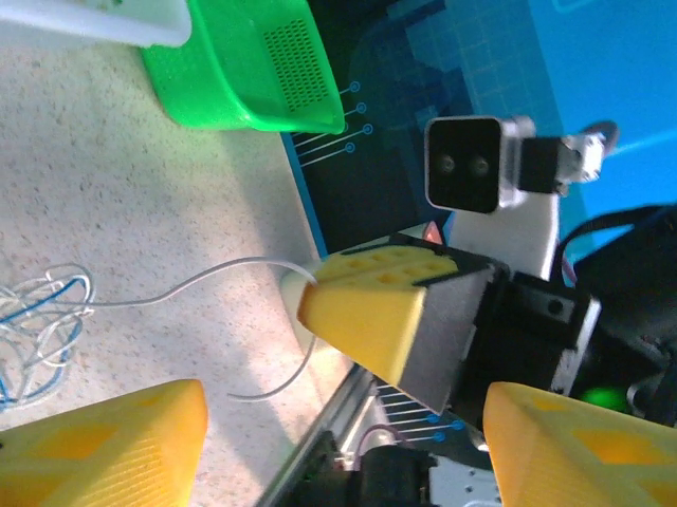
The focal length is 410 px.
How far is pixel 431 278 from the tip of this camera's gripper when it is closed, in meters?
0.065

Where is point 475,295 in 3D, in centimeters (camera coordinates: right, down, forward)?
(5.1, 1.6, 15.2)

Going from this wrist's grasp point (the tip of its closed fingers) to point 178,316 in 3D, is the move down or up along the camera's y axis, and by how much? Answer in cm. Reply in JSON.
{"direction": "down", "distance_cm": 2.3}

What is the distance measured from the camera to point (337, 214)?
0.732 metres

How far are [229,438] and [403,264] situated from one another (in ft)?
1.023

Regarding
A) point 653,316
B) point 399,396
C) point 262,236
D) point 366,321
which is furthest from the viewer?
point 399,396

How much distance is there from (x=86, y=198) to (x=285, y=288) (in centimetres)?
27.7

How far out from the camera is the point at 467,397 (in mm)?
167

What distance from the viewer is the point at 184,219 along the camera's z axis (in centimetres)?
41.1

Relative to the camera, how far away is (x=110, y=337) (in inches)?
11.96

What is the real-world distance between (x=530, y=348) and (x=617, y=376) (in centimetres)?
10.7

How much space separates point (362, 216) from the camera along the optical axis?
28.29 inches

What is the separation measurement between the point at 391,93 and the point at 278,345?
17.28 inches

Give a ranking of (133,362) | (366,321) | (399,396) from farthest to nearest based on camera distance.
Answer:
(399,396) > (133,362) > (366,321)

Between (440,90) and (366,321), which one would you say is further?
(440,90)

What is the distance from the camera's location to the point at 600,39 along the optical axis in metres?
0.563

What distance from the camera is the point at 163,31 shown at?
28.6 centimetres

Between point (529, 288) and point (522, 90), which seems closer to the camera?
point (529, 288)

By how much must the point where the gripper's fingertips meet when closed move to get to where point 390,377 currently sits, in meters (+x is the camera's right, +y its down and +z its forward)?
(0.016, 0.007, 0.042)

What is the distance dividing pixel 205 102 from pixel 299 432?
38.6 centimetres

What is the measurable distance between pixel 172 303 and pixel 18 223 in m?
0.136

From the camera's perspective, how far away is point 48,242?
0.280 m

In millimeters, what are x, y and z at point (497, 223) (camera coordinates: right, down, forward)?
(74, -14, 190)

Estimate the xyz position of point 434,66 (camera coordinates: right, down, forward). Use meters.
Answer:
(0.150, -0.293, 0.641)

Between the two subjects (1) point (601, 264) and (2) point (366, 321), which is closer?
(2) point (366, 321)

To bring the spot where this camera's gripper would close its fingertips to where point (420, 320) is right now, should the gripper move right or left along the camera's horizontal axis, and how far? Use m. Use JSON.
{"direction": "right", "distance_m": 0.026}

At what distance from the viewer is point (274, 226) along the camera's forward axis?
22.66 inches
